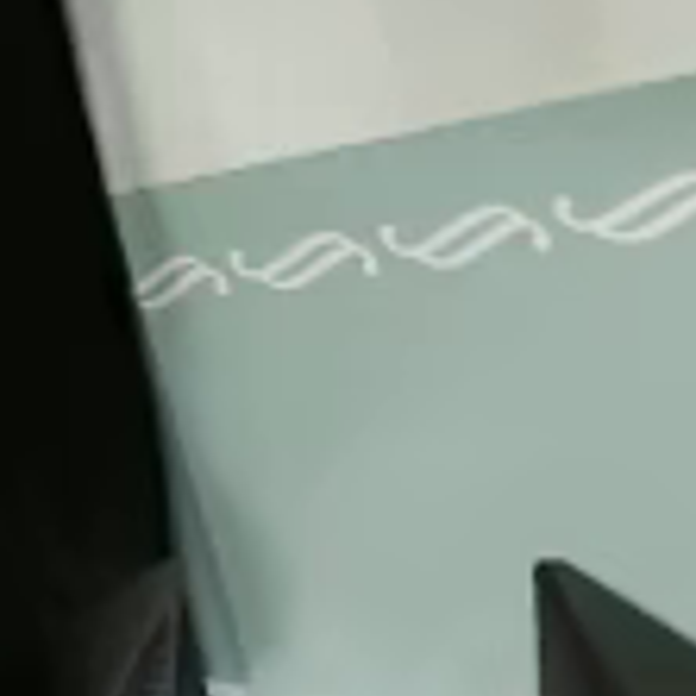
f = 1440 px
<question>Please determine whether the point at 360,692 is closer to the camera than the point at 561,128. Return JSON.</question>
<answer>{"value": false}</answer>
<question>Range to the point at 203,329 (millimeters)? Return JSON.</question>
<answer>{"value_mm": 295}</answer>
<question>How far does the point at 542,454 lie from the point of view of this shot (millimeters)? Return JSON.</question>
<answer>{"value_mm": 257}</answer>
